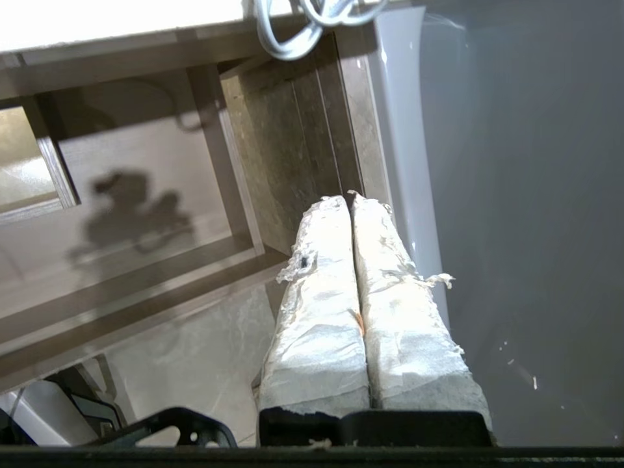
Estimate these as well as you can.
How far apart are point (121, 112) and point (51, 278) in real space, point to point? (in cm) A rough figure will do. -> I get 31 cm.
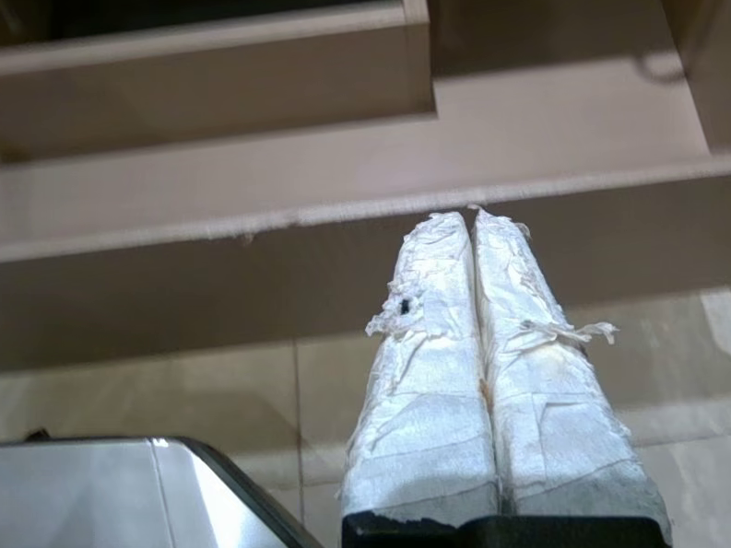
How far apart are point (411, 31) and point (648, 111) in real space, point to point? (in cm) A rough figure will do. -> I get 25 cm.
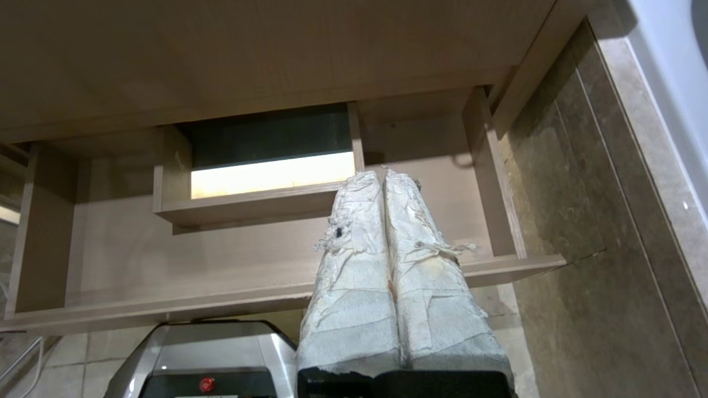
How far apart are point (604, 284) and point (581, 271) in real space, point to point? (in cm) A rough figure will do. -> I get 6 cm.
